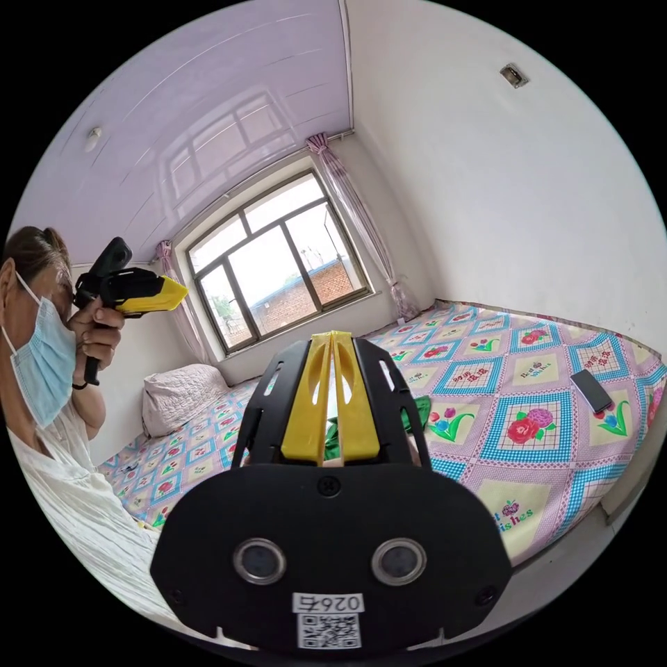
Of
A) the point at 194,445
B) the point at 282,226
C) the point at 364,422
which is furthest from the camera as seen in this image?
the point at 282,226

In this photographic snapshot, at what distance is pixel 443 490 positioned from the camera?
1.57 inches

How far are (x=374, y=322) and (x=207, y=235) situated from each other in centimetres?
256.2

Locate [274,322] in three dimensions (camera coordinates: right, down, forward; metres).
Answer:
(-0.733, -0.179, 2.394)

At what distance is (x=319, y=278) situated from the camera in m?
2.244

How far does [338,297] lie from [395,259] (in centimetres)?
78.5

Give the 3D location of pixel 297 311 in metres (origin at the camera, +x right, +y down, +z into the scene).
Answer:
(-0.437, -0.299, 2.339)

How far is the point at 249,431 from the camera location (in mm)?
64

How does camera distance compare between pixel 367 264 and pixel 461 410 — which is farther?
pixel 367 264

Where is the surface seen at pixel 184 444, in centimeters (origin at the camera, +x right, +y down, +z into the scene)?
(-114.0, 82.9, 110.4)

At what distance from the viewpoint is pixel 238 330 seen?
249.5 centimetres

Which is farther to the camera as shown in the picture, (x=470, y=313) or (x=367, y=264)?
(x=367, y=264)

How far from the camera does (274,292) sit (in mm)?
2314

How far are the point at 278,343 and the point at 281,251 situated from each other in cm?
111.6

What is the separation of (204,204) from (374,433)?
2913 millimetres

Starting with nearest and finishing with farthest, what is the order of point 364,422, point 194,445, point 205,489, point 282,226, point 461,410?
point 205,489, point 364,422, point 461,410, point 194,445, point 282,226

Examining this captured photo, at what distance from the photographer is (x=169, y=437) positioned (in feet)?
4.382

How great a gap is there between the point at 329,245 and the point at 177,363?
8.416 feet

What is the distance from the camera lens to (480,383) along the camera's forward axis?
0.588 metres

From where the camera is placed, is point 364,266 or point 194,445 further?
point 364,266

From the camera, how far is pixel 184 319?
2167 millimetres

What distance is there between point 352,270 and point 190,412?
7.900ft

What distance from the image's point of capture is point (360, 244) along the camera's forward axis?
188.8 centimetres
